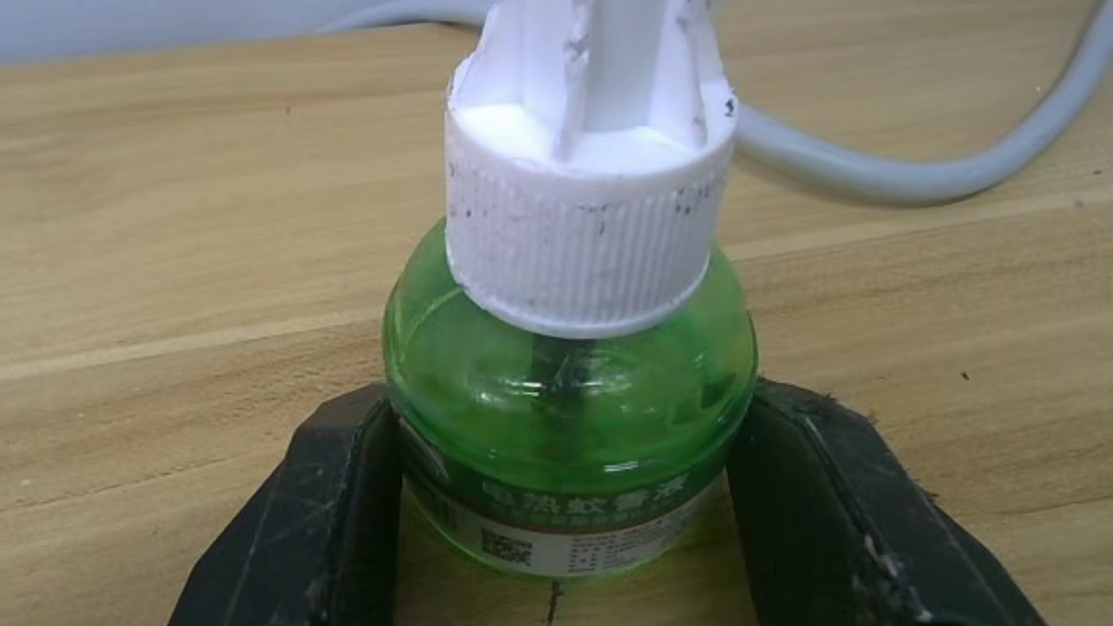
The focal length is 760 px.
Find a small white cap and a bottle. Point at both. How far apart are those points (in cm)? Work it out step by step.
Small white cap: pixel (590, 115), depth ~ 5.9 cm
Bottle: pixel (569, 339), depth ~ 7.0 cm
Gap across the image ~ 1.8 cm
Depth gap = 7.0 - 5.9 = 1.1 cm
Total distance = sqrt(gap across the image**2 + depth gap**2) = sqrt(1.8**2 + 1.1**2) = 2.1 cm
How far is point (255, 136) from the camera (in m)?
0.163
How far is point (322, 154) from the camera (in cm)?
15.8
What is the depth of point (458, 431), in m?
0.076
